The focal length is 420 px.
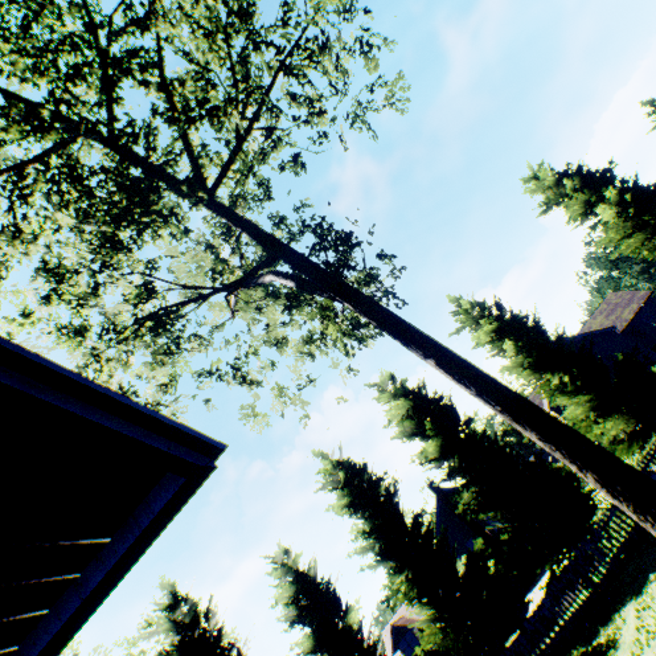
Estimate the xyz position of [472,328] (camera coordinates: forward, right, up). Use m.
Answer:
(25.24, 8.77, 0.08)

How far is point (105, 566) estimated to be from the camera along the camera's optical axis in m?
2.59

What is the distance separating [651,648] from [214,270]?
14747mm

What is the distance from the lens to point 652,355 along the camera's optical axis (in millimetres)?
39244

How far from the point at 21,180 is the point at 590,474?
13994mm

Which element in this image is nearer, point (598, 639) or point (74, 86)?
point (74, 86)

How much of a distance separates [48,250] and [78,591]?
13859 millimetres

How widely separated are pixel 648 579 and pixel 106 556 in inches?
561

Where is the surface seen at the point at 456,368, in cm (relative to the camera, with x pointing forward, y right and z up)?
(884, 271, -80)

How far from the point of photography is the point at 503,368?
22.3 metres

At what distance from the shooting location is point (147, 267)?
15.0 m

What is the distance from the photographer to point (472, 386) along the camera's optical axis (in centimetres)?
864

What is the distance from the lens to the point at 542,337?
70.0 feet

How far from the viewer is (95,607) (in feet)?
8.88

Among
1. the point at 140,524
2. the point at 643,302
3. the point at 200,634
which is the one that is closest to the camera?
the point at 140,524

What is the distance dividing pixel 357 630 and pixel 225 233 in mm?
18362

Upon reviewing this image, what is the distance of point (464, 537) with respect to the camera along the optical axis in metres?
44.0

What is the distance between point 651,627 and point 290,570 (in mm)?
15867

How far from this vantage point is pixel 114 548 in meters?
2.61

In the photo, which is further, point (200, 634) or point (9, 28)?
point (200, 634)

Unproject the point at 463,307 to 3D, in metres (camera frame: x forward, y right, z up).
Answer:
(23.74, 7.75, 1.27)

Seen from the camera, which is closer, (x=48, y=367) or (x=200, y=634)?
(x=48, y=367)

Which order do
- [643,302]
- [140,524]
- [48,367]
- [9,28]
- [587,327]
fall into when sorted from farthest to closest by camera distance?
[587,327] > [643,302] > [9,28] > [140,524] > [48,367]
